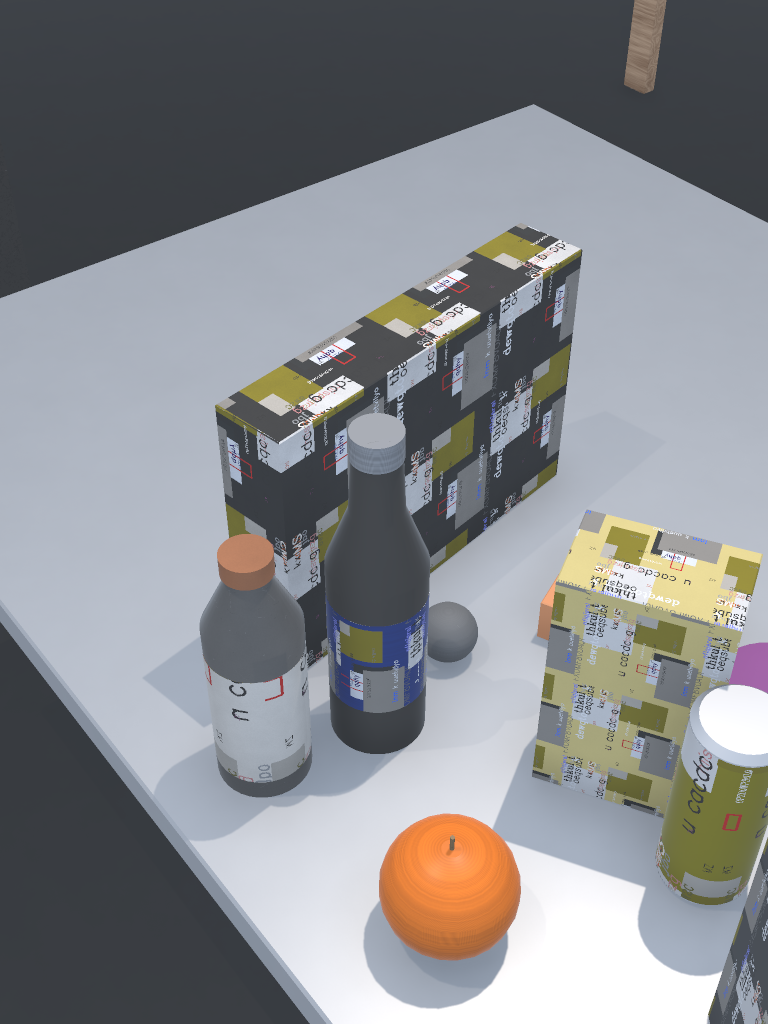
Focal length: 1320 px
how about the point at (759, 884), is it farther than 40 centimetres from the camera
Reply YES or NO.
YES
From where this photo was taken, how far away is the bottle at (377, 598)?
72.3 centimetres
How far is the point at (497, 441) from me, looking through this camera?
91.6 centimetres
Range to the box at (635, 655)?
70.2 centimetres
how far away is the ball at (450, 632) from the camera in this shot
84.4 centimetres
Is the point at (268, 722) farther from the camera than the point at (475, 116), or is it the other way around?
the point at (475, 116)
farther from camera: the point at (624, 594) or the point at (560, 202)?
the point at (560, 202)
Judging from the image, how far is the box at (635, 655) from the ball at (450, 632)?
16.9 centimetres
